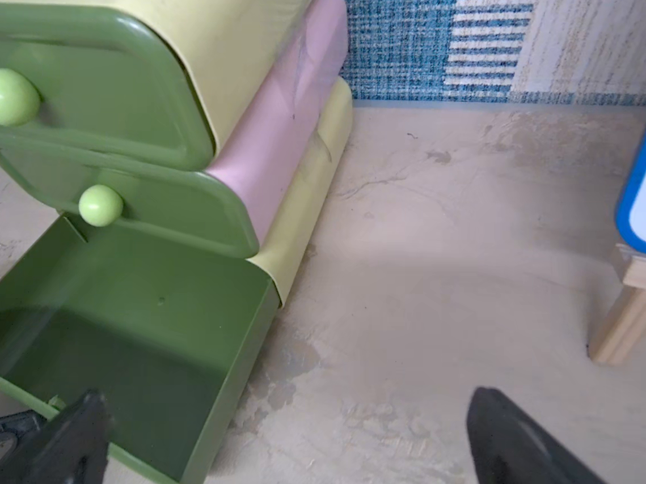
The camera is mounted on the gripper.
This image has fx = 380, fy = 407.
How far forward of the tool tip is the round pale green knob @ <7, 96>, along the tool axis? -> About 10.9 centimeters.
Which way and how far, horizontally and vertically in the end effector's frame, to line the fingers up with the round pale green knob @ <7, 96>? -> Shift 12.9 centimeters to the left and 4.9 centimeters up.
